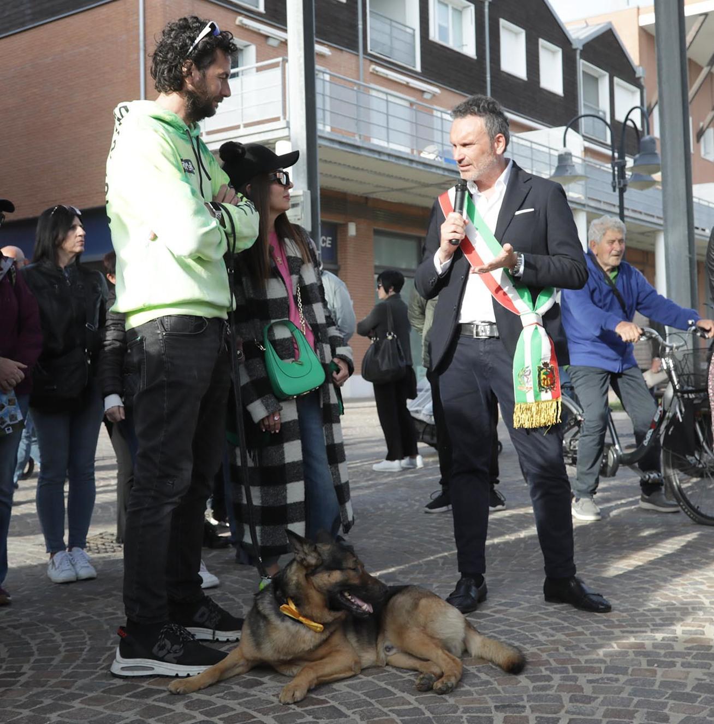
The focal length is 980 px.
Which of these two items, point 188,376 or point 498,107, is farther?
point 498,107

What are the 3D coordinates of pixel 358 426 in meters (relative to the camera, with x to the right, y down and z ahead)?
(0.03, 1.02, 15.59)

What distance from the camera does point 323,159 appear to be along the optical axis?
2167 cm

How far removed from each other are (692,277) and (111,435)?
5.71 metres

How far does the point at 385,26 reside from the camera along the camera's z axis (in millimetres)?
27828

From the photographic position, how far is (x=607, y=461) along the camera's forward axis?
733cm

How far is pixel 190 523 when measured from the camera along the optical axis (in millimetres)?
4035

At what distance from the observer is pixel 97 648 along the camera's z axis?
403cm

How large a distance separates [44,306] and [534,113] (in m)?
30.7

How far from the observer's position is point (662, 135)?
31.1 ft

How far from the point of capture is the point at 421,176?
23984 mm

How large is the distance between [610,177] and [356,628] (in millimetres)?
28273

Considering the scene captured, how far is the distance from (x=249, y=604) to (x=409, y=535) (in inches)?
75.1

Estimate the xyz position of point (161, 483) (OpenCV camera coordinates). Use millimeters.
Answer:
(-712, 443, 3584)

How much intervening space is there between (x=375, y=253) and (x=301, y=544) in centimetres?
2304

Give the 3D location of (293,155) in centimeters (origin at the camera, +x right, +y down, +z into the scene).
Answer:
(-31, -100, 476)

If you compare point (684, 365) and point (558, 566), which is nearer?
point (558, 566)

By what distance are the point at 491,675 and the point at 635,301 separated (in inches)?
161

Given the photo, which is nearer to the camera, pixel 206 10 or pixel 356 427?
pixel 356 427

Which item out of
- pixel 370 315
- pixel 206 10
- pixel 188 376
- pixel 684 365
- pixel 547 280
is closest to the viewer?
pixel 188 376

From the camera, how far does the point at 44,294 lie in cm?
532

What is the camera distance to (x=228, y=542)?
6.26 meters

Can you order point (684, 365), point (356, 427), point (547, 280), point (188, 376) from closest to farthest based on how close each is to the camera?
point (188, 376), point (547, 280), point (684, 365), point (356, 427)
